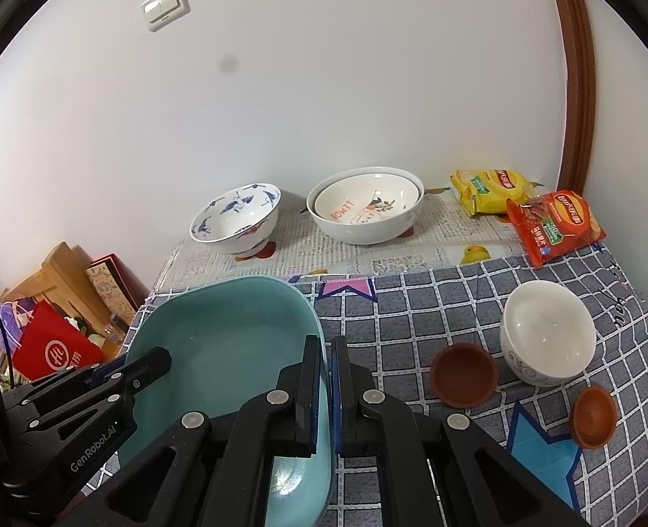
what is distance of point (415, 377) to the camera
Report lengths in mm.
Around 261 mm.
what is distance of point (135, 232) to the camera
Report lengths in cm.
About 61.2 cm from the camera.
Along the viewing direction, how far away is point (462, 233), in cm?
Roughly 40.8 cm.
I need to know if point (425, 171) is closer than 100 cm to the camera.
yes
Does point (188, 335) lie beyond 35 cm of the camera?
no
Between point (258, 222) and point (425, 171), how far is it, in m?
That's roughly 0.348 m.
